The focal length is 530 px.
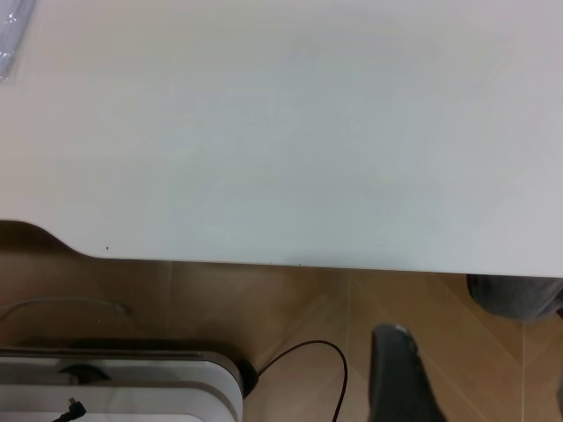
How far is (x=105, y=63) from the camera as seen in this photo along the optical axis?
1.353 ft

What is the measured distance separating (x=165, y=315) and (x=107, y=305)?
116 mm

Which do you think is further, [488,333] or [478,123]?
[488,333]

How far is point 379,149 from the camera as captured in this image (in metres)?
0.422

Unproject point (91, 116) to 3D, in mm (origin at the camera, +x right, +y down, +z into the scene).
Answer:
(-141, -76, 410)

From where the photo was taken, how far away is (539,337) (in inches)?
47.49

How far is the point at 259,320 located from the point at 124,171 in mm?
770

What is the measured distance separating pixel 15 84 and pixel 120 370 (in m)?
0.657

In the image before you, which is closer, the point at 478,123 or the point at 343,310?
the point at 478,123

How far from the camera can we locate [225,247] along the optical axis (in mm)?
411

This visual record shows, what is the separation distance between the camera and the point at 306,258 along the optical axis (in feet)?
1.362

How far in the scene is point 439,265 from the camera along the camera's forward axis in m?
0.421

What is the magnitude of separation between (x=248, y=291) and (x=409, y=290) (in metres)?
0.354

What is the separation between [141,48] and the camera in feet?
1.360

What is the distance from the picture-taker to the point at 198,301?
1115 millimetres

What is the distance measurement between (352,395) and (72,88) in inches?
37.32

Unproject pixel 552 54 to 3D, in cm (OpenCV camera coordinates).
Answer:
(22.0, -13.0, 43.2)

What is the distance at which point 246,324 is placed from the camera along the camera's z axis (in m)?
1.128

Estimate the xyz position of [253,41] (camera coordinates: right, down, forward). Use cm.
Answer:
(-1.8, -13.6, 42.0)

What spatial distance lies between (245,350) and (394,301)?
1.114ft
